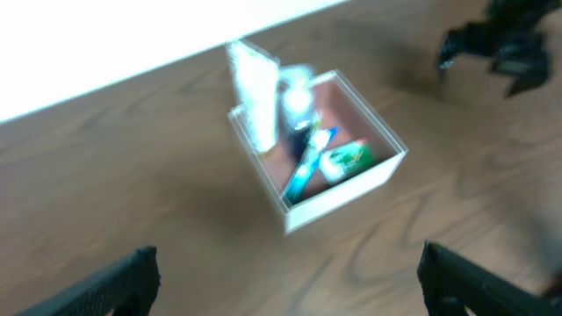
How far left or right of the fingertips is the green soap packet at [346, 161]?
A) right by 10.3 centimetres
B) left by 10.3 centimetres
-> A
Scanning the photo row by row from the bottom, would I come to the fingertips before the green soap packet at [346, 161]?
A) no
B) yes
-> B
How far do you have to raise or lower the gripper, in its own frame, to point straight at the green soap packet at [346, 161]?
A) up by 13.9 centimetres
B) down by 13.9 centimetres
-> B
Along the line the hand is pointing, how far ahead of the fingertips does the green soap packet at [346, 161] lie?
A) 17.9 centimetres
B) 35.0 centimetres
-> B
